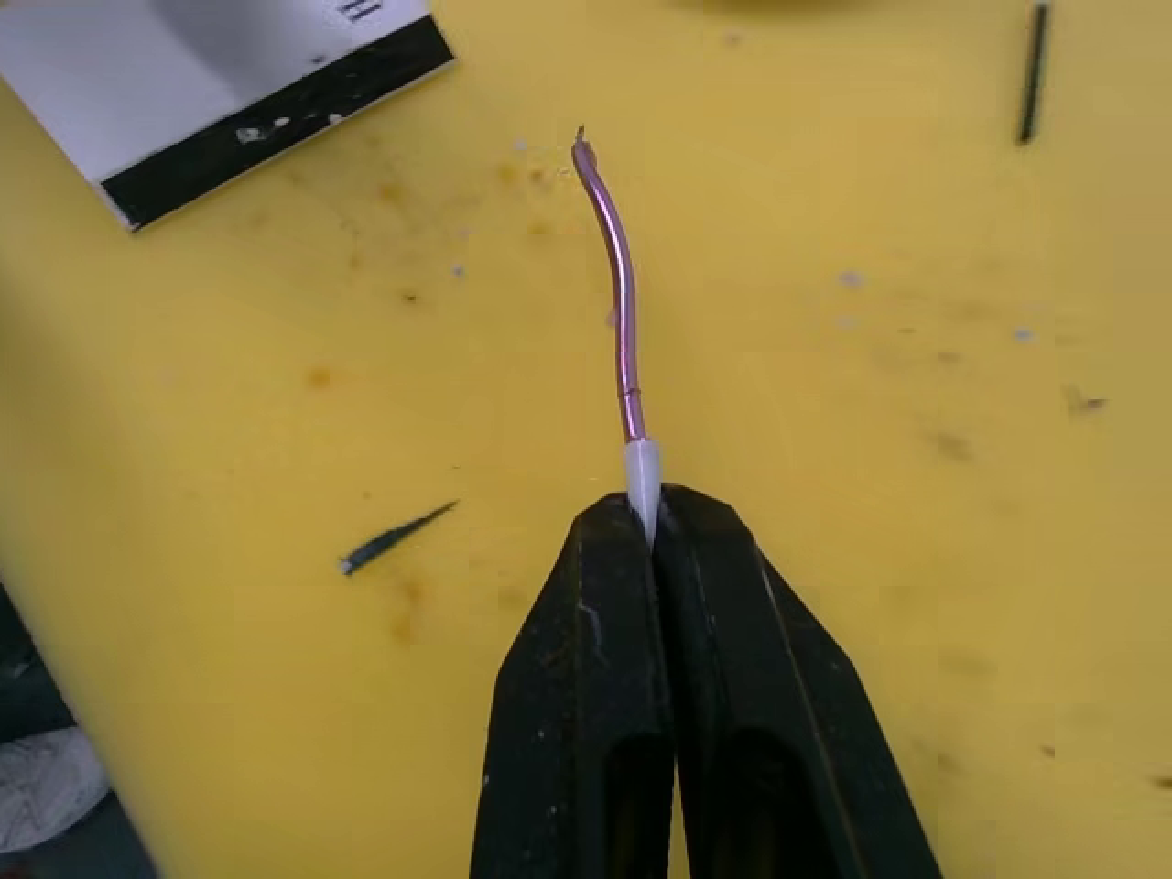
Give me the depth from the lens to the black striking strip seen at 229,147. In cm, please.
15.2

